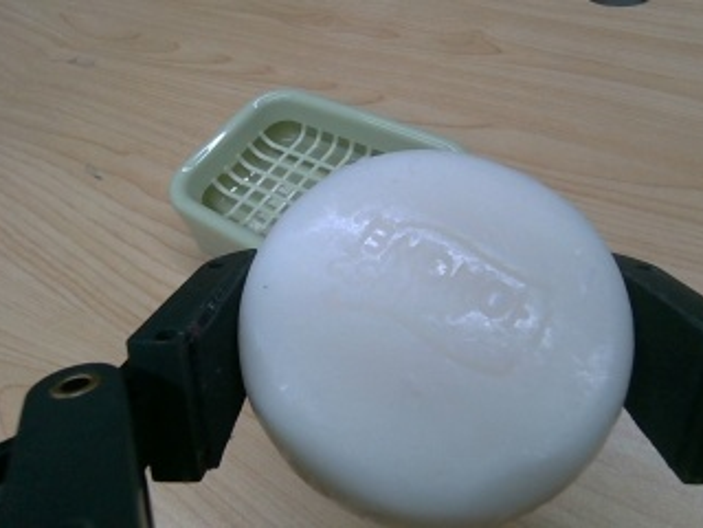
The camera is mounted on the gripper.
The distance between the lens and the dish near <282, 166> is 234 millimetres.
The surface at <627, 454> is at a depth of 153 millimetres.
The depth at the surface at <97, 243> is 252 millimetres.
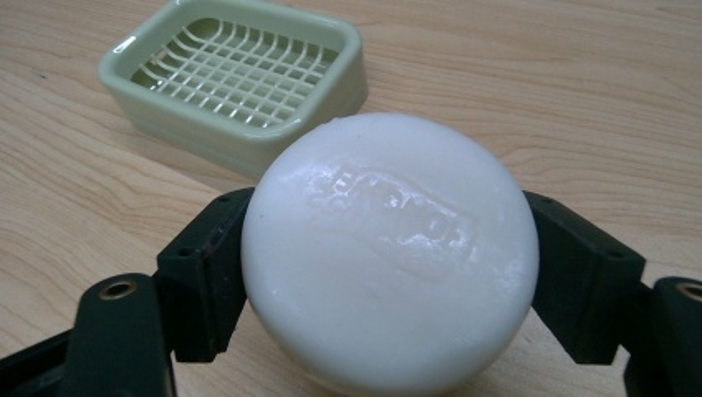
The distance between the lens and the round white soap bar near <391, 255> is 71 millimetres.
The surface at <161, 20> is at a depth of 197 millimetres.
The depth at the surface at <393, 253> is 71 millimetres.
